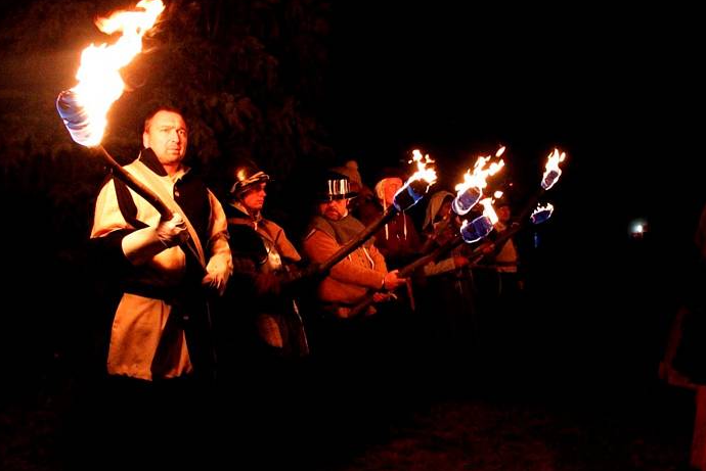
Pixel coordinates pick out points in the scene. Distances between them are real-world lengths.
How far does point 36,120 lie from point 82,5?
1172 mm

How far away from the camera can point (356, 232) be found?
5.65 metres

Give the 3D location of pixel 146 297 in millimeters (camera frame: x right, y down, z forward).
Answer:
(-1169, 355, 3239)

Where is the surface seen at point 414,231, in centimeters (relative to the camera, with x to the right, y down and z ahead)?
(78, -5, 711)

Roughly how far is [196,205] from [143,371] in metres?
1.05

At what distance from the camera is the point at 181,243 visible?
3.01m

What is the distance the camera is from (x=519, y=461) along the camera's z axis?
15.1 ft

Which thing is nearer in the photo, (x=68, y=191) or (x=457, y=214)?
(x=457, y=214)

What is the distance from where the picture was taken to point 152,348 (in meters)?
3.19

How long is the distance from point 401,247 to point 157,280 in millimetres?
4006

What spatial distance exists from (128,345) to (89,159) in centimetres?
302

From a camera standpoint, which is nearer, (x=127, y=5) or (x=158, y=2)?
(x=158, y=2)

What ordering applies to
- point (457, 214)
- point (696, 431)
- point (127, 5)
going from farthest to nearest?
point (127, 5) → point (457, 214) → point (696, 431)

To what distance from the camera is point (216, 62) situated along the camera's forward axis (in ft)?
19.0

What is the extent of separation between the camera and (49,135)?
5.29 meters

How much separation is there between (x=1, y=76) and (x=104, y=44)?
379 centimetres

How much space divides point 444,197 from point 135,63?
4183 millimetres

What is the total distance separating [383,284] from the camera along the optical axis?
17.3ft

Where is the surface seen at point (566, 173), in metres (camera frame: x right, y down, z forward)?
(8.23, -2.41, 21.72)

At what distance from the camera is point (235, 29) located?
5.94 metres

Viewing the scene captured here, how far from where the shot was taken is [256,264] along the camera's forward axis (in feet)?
14.1

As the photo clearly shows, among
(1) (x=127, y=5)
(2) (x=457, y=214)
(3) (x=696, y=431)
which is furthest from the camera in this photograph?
(1) (x=127, y=5)
